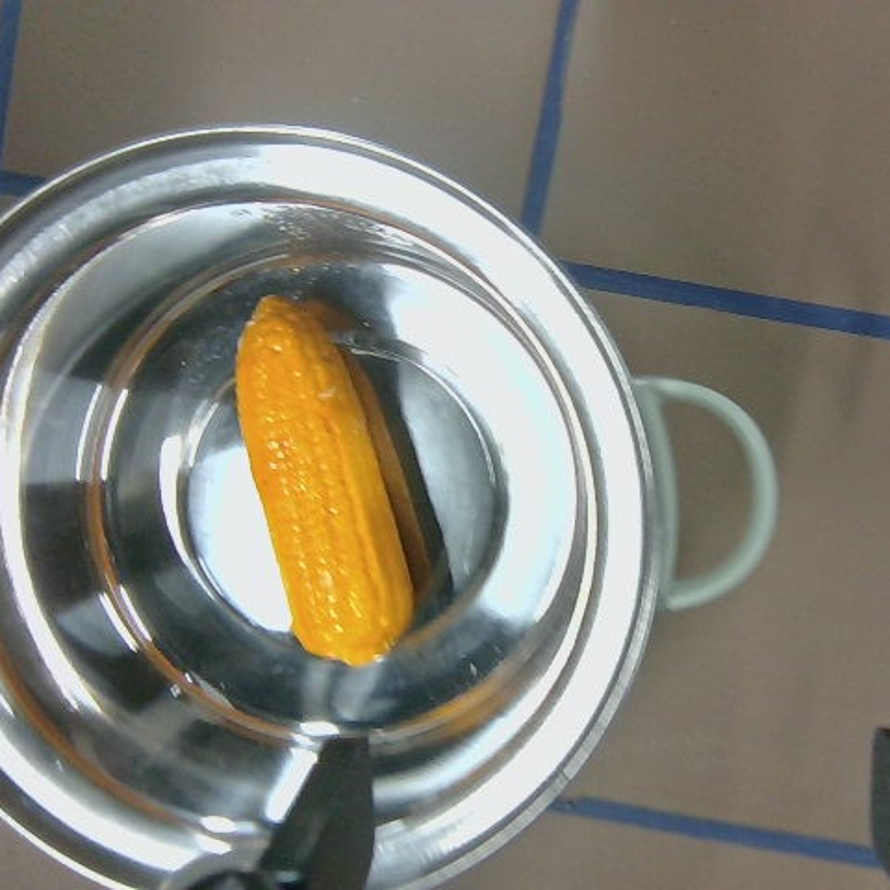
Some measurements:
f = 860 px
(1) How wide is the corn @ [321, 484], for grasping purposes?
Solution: Approximately 1.7 in
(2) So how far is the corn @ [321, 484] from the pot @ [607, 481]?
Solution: Approximately 4.3 in
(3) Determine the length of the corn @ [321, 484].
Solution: Approximately 5.3 in
